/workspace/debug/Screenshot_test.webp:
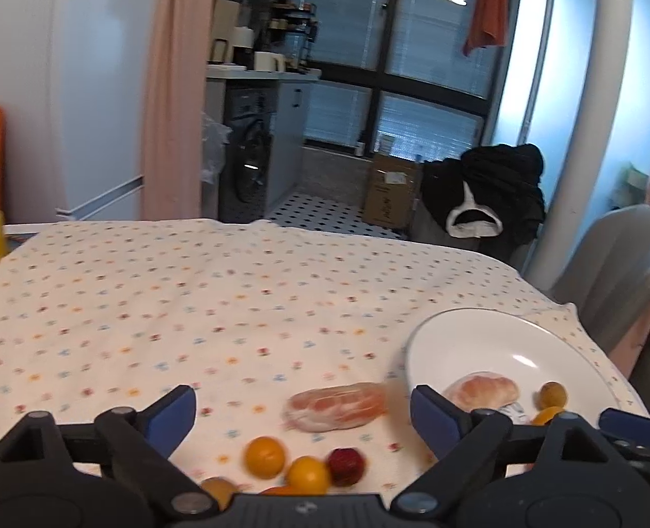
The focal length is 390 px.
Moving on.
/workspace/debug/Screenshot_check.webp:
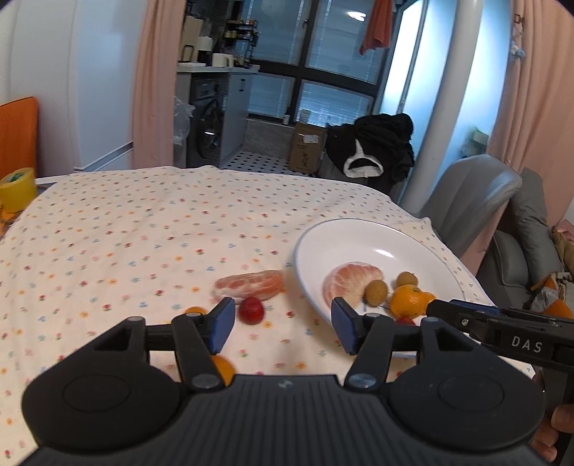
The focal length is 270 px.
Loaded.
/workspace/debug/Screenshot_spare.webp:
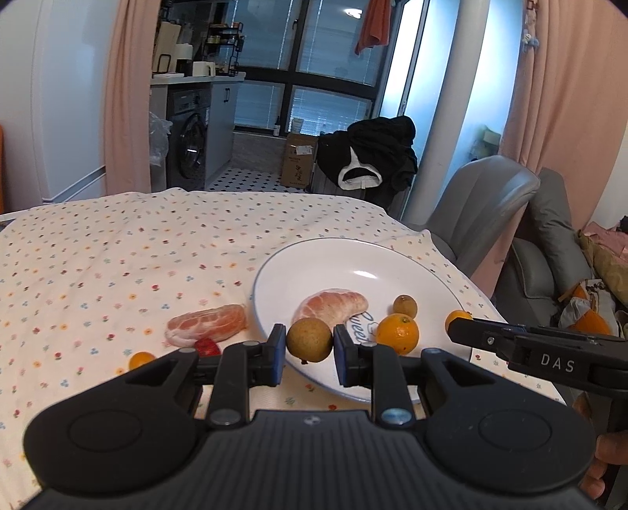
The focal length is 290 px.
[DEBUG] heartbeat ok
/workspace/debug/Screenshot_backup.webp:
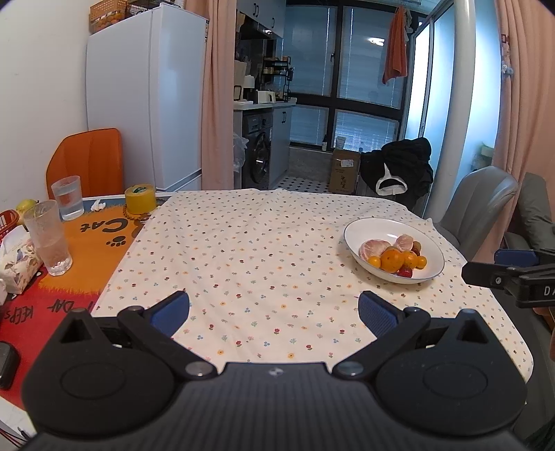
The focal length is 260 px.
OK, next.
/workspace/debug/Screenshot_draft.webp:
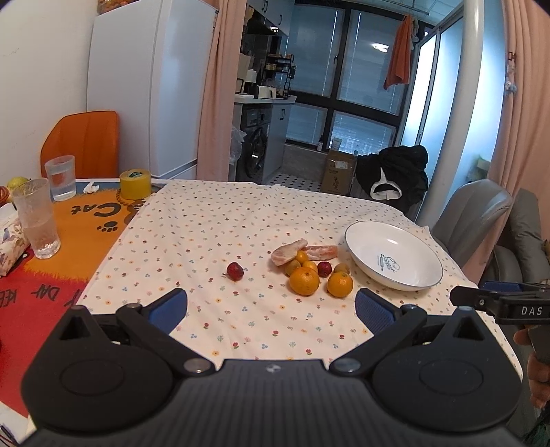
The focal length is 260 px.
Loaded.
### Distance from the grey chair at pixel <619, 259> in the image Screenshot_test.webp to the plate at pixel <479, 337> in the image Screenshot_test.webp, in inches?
37.6

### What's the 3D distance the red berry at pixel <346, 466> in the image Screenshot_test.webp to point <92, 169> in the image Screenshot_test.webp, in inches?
38.1

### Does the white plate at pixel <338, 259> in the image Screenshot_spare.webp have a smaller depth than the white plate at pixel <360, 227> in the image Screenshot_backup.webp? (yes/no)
yes

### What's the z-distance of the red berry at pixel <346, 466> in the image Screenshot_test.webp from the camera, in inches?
7.8

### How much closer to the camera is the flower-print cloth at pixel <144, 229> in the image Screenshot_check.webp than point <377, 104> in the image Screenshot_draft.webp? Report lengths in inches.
84.7

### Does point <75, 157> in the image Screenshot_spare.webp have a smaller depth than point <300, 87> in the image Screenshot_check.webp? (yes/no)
yes

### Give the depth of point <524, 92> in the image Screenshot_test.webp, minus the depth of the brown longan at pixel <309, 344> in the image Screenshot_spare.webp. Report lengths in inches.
61.0

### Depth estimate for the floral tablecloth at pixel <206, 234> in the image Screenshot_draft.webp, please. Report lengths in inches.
18.0

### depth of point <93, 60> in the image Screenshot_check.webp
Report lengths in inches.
22.3

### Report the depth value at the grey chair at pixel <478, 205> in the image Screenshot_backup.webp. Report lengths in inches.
38.5

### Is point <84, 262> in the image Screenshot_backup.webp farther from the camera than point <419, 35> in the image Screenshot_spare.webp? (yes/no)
no

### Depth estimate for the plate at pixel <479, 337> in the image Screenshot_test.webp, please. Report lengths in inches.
12.7

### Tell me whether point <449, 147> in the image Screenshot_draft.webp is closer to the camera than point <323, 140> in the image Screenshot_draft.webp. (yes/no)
yes

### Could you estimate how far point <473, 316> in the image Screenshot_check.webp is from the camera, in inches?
5.7

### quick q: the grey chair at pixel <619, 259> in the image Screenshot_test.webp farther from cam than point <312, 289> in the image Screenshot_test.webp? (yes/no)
yes

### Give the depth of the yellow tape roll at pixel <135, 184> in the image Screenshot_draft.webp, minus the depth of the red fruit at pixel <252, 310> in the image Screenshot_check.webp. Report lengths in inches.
11.6

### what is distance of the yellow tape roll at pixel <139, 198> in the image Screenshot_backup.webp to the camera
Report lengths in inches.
21.8

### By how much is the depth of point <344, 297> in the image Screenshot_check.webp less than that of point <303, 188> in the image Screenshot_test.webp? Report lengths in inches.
103.0

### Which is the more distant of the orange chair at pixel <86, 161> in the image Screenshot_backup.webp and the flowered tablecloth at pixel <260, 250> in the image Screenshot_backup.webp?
orange chair

